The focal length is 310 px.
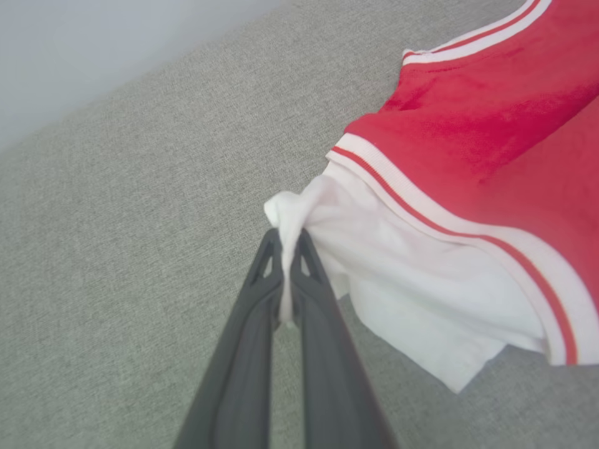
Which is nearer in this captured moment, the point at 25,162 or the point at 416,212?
the point at 416,212

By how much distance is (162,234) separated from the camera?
0.182 meters

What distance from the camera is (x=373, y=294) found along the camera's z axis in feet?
0.443

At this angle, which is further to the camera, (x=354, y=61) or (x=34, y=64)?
(x=34, y=64)

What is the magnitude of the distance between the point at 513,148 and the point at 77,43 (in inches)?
18.55

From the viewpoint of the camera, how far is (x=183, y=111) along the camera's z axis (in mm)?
223

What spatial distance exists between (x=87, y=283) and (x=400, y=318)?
176 millimetres

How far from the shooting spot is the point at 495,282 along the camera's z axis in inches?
4.84

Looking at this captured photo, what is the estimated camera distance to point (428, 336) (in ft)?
0.438

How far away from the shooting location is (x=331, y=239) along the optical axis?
0.125 m

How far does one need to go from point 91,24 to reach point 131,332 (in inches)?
15.19

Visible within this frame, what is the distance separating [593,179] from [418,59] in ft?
0.383

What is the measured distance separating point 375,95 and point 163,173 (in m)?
0.146

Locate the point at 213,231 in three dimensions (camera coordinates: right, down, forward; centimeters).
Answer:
(-4.9, 0.4, 17.5)

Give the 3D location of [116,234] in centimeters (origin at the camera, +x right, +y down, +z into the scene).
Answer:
(-11.4, 0.6, 18.9)

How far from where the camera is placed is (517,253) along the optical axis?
0.128 meters

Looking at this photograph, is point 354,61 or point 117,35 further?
point 117,35

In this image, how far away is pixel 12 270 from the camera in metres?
0.197

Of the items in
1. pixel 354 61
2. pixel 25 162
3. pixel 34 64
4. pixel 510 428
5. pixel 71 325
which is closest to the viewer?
pixel 510 428

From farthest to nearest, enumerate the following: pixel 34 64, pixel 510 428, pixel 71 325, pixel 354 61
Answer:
pixel 34 64 → pixel 354 61 → pixel 71 325 → pixel 510 428

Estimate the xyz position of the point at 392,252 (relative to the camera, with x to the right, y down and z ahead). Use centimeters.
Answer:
(3.9, 1.2, 13.1)

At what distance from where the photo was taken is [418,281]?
0.125 meters

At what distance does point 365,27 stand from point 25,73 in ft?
1.363
